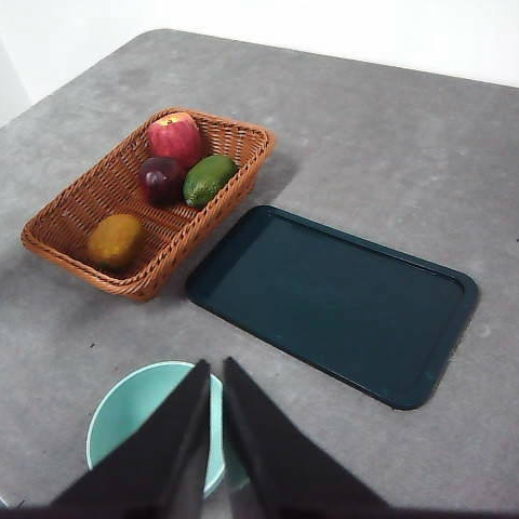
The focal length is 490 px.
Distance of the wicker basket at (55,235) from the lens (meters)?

0.590

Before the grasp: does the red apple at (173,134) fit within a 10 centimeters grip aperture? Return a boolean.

true

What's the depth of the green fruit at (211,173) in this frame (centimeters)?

57.9

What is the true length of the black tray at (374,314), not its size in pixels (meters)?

0.267

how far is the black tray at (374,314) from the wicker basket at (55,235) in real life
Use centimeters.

37.5

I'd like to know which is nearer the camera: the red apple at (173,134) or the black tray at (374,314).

black tray

